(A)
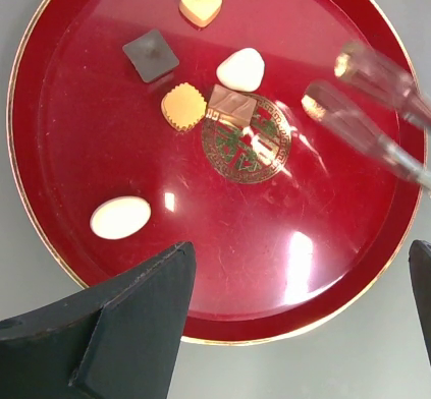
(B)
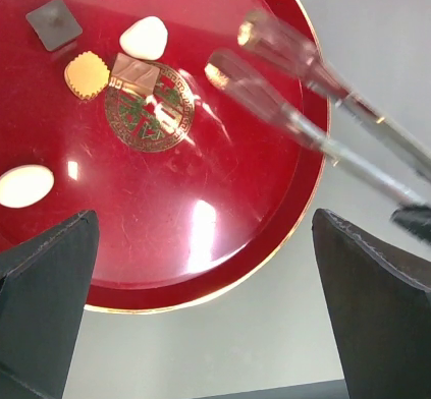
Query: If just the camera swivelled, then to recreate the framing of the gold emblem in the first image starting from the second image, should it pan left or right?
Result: left
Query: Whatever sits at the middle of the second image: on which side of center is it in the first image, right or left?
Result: right
